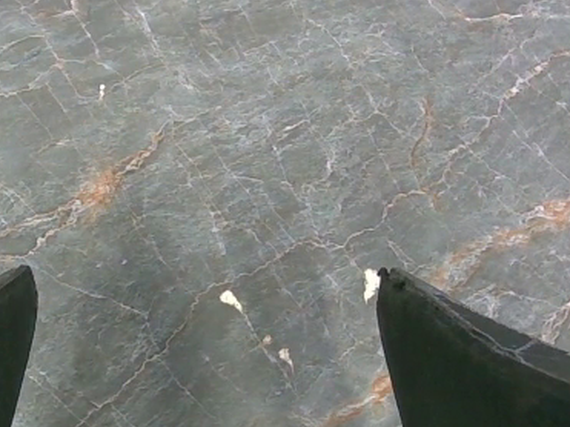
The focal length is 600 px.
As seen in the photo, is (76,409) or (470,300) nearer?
(76,409)

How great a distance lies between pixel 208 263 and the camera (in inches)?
7.58

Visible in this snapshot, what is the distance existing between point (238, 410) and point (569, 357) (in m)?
0.11

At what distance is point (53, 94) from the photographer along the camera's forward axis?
201mm

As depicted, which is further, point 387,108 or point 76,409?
point 387,108

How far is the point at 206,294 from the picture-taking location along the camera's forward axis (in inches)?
7.44

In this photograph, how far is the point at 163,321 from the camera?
7.20 inches

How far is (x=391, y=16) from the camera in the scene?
243 mm

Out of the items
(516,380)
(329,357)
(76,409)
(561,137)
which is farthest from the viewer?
(561,137)

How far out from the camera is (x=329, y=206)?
209 millimetres

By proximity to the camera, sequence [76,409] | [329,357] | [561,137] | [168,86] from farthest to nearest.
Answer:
1. [561,137]
2. [168,86]
3. [329,357]
4. [76,409]

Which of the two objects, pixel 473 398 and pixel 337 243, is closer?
pixel 473 398

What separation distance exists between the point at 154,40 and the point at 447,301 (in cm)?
14.8

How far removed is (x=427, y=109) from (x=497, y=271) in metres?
0.06

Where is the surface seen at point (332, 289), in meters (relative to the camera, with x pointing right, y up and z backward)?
(0.015, -0.025, -0.199)

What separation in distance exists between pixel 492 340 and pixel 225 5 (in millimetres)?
171

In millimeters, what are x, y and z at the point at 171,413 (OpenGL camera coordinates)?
(-34, -59, -174)

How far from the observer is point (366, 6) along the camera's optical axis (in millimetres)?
242

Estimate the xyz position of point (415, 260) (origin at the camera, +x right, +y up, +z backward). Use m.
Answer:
(0.043, -0.016, -0.209)

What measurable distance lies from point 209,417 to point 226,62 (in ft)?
0.41

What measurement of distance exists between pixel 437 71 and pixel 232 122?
8.4 centimetres

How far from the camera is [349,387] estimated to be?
189 millimetres

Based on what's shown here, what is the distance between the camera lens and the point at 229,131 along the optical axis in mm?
210
